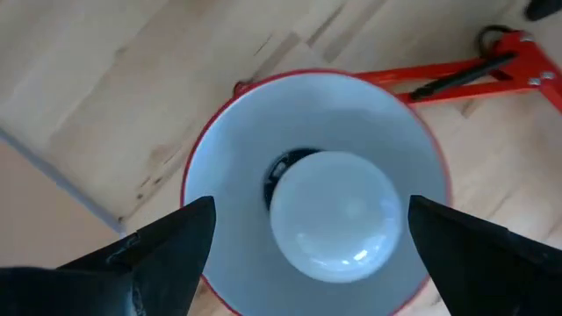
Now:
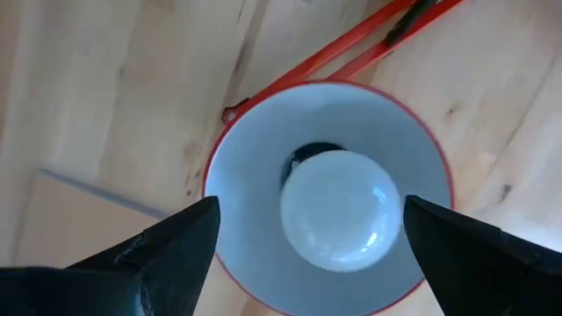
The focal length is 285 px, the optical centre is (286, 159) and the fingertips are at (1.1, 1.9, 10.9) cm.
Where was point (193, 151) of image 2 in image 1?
[161, 157]
